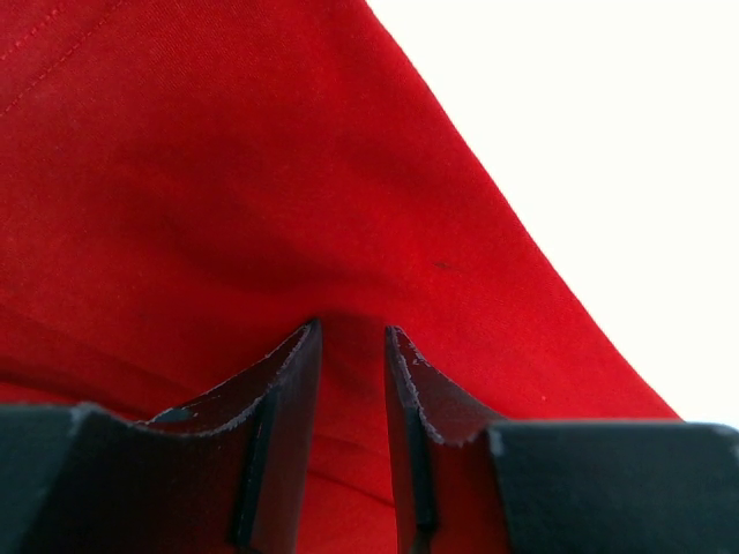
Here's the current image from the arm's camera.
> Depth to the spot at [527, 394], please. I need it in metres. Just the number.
0.206
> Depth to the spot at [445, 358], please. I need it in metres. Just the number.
0.184
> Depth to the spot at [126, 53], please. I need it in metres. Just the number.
0.121
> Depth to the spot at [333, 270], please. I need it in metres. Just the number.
0.157
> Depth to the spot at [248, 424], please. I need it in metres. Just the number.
0.078
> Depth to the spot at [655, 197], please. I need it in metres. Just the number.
0.231
